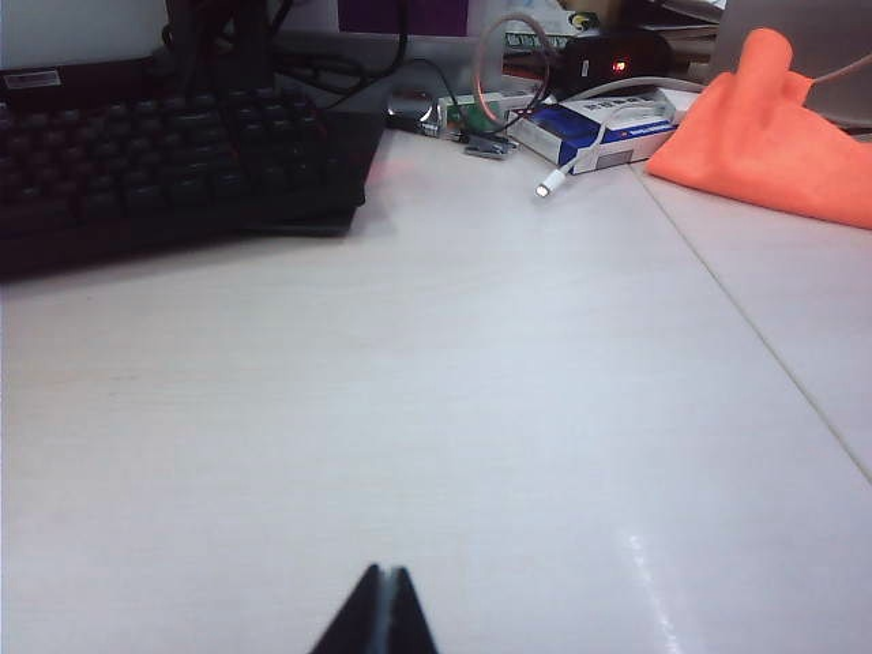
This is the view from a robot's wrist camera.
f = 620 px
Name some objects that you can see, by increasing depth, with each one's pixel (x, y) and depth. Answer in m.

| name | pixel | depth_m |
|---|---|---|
| black keyboard | [78, 184] | 0.359 |
| black monitor stand | [218, 45] | 0.483 |
| orange cloth | [748, 136] | 0.496 |
| blue and white box | [557, 134] | 0.518 |
| black cable | [307, 68] | 0.537 |
| black device | [586, 61] | 0.583 |

